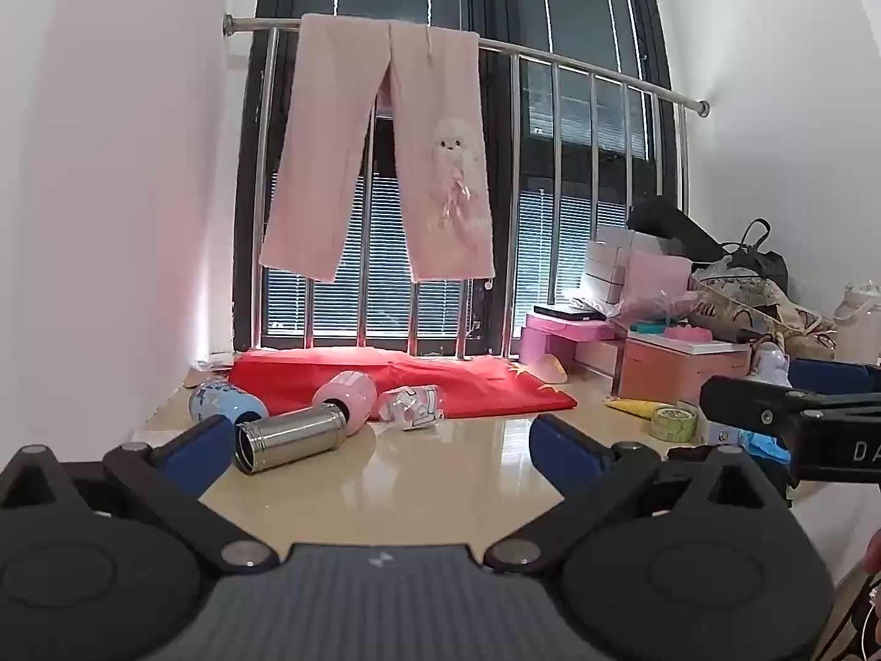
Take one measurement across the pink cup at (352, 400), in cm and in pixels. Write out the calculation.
Physical size ≈ 7.9 cm
Endpoints: (330, 380), (369, 415)
Apparent size = √((369 − 330)² + (415 − 380)²) = 52 px
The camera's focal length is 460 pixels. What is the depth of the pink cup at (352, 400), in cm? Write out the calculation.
Depth = focal length × physical size ÷ apparent size = 460 × 7.9 ÷ 52 = 69.9 cm
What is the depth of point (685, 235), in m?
1.033
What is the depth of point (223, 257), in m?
1.179
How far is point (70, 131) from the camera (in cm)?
38.5
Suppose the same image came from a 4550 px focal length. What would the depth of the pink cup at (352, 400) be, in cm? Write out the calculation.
Depth = focal length × physical size ÷ apparent size = 4550 × 7.9 ÷ 52 = 691.2 cm
